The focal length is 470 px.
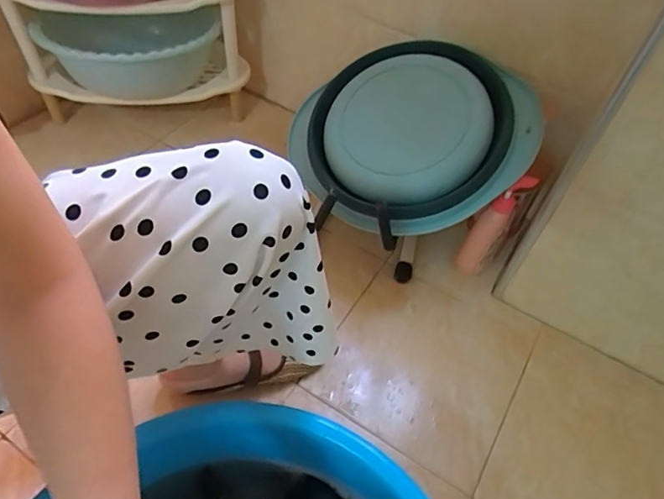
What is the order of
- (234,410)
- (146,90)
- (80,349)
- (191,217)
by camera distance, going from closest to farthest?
(80,349)
(191,217)
(234,410)
(146,90)

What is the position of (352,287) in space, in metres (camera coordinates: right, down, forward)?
(0.038, 0.070, 0.862)

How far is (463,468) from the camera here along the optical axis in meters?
0.683

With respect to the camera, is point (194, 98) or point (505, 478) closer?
point (505, 478)

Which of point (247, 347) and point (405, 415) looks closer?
point (247, 347)

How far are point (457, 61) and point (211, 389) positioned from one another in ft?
2.145

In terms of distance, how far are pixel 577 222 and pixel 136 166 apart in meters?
0.601

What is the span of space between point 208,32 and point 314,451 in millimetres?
794

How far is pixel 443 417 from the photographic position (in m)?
0.728

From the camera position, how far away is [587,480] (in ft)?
2.234

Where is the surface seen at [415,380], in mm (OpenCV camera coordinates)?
(132, 210, 755)

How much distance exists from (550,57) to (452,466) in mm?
659

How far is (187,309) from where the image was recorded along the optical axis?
39.0cm

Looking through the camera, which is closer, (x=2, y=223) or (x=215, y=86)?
(x=2, y=223)

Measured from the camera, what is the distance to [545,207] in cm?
73.6

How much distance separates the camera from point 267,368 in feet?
2.331

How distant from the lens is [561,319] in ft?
2.681

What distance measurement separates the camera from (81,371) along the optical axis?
0.923 feet

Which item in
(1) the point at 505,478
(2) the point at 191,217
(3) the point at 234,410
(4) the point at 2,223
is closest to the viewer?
(4) the point at 2,223

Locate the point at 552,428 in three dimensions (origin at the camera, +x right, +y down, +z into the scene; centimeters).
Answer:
(33.9, 27.4, 72.7)

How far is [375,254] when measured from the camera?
3.000 ft

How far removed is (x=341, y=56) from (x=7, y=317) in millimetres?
922

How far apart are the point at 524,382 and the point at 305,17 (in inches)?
33.72
